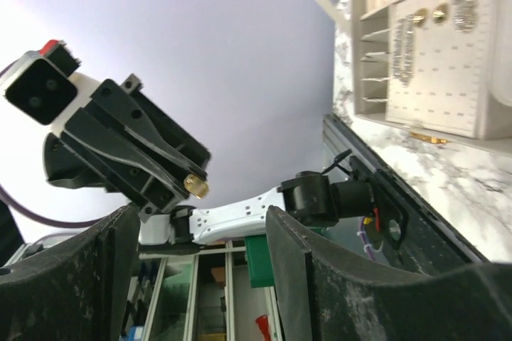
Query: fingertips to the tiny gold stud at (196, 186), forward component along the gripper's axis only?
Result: Around 2.2 cm
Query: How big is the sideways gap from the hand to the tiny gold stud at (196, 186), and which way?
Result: Left 0.3 cm
